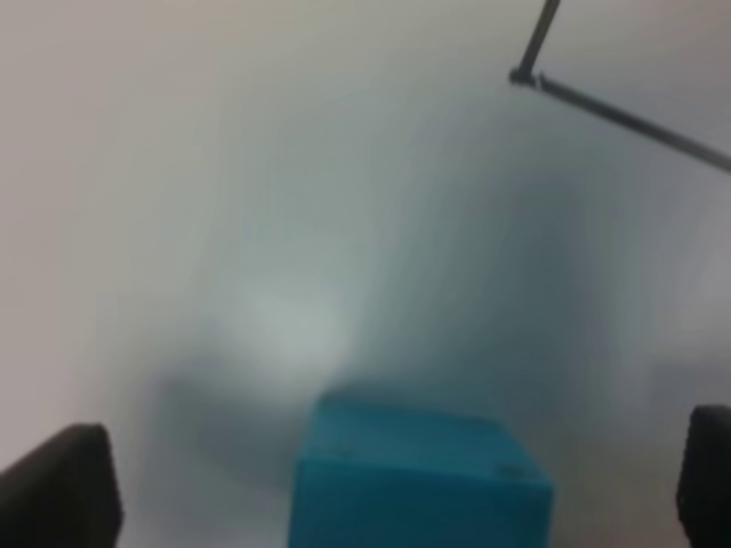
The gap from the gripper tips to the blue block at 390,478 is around 0.5 cm.
